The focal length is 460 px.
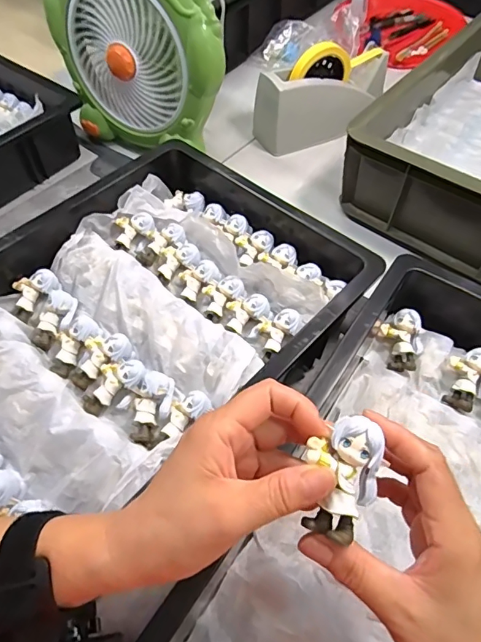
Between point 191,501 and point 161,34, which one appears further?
point 161,34

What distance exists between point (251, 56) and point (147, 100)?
1.010ft

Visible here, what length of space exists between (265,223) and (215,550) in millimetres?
389

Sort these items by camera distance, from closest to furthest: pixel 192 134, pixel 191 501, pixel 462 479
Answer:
pixel 191 501
pixel 462 479
pixel 192 134

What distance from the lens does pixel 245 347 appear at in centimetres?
42.6

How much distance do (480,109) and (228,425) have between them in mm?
692

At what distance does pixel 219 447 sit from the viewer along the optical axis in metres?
0.22

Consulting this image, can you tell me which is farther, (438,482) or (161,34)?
(161,34)

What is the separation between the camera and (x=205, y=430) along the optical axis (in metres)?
0.23

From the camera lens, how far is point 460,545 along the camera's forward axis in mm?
222

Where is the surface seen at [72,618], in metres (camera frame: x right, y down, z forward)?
(-0.089, 0.158, 0.241)

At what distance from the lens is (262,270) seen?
0.47 metres

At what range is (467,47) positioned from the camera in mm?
649

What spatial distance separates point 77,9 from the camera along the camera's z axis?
570mm

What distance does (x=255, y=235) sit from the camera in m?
0.51

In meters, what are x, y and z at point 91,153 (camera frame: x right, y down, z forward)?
(-0.223, -0.249, 0.679)

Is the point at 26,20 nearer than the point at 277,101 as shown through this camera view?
No

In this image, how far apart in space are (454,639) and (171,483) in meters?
0.15

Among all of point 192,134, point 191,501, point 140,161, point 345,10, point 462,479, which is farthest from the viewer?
point 345,10

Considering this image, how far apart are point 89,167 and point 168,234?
249mm

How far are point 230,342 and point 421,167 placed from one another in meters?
0.28

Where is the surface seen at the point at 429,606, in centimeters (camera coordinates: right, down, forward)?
(9.0, 13.6, 21.7)

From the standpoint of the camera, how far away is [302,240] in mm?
516
